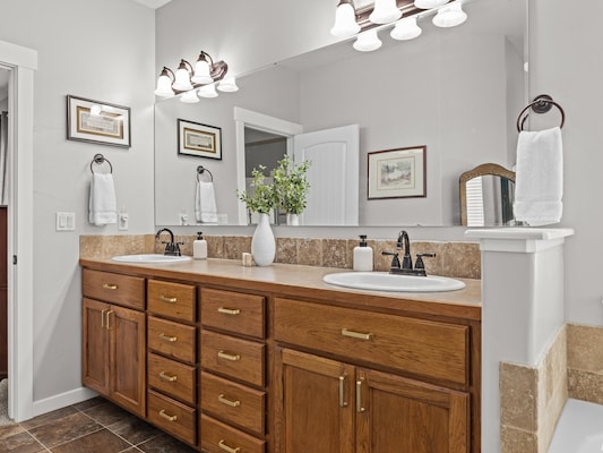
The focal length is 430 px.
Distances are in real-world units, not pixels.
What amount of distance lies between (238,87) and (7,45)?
132 cm

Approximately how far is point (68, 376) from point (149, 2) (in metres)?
2.61

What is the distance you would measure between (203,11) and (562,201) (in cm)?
244

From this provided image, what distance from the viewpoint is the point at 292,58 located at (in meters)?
2.31

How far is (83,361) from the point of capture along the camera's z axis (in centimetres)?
268

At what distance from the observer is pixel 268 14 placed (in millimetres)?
2453

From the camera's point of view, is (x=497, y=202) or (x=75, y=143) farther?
(x=75, y=143)

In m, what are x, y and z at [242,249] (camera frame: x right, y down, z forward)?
(-0.36, 0.14, 2.60)

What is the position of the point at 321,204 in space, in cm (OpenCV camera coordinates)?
(10, -12, 222)

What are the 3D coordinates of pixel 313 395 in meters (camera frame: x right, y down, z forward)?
(0.04, 0.60, 1.51)

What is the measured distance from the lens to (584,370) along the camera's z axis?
1.46m

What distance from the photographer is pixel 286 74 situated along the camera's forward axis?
235 centimetres

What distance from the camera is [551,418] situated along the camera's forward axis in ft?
3.99

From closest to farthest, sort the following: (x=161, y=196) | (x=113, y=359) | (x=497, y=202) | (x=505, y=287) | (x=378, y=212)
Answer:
(x=505, y=287) < (x=497, y=202) < (x=378, y=212) < (x=113, y=359) < (x=161, y=196)

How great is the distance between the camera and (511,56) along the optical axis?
64.6 inches

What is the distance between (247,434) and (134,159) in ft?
6.75

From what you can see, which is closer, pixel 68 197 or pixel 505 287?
pixel 505 287

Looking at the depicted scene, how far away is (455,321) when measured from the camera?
121 centimetres

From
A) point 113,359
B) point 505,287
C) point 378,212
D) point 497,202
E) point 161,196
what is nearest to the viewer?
point 505,287

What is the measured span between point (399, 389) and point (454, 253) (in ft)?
2.28

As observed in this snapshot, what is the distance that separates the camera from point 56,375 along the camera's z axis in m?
2.56

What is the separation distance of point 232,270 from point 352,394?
896mm

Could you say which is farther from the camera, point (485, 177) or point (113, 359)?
point (113, 359)
